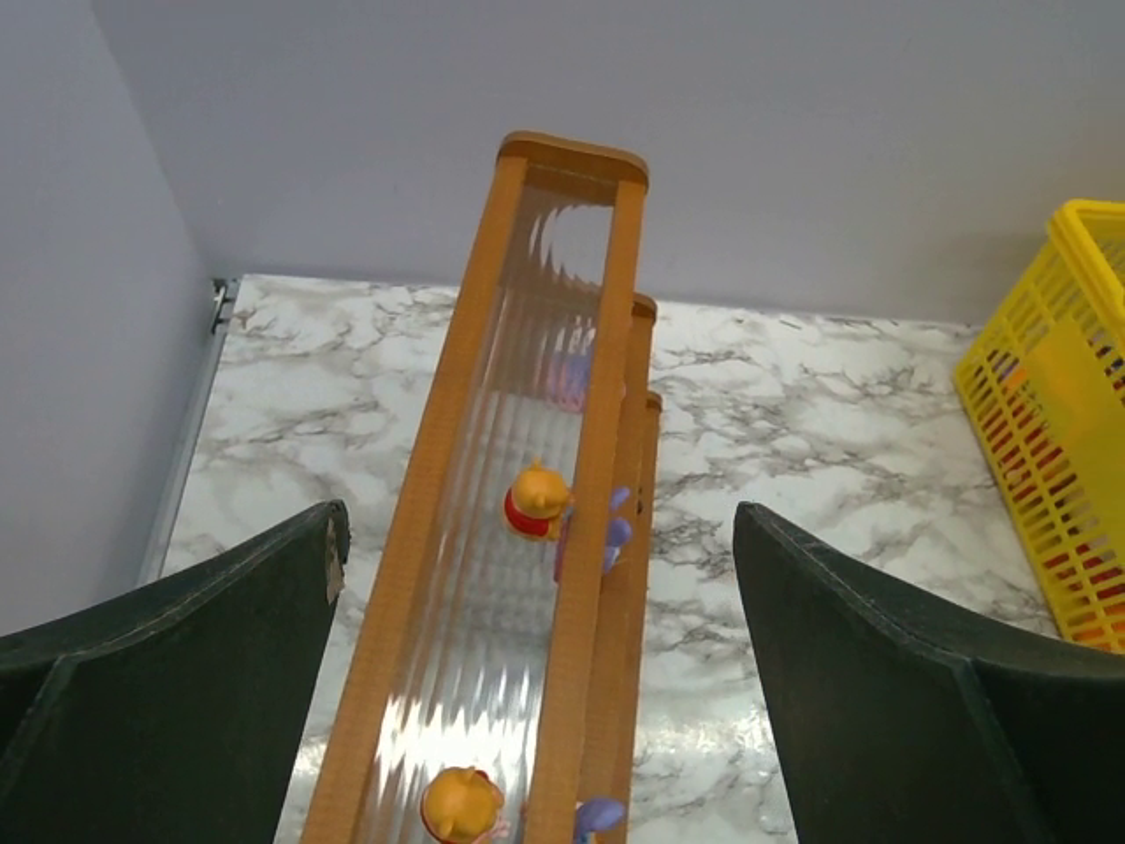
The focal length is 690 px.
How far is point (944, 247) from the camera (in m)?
0.776
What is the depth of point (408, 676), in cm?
30.3
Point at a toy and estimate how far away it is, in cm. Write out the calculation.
Position in the image: (463, 804)
Edge pixels: (420, 805), (501, 805)
Size in the image = 501 - 420 = 81 px
Physical size: about 2.9 cm
Depth = focal length * physical size / size in the image = 690 * 2.9 / 81 = 24.7 cm
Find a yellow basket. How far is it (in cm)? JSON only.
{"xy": [1041, 377], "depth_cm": 68.5}
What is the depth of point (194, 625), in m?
0.090
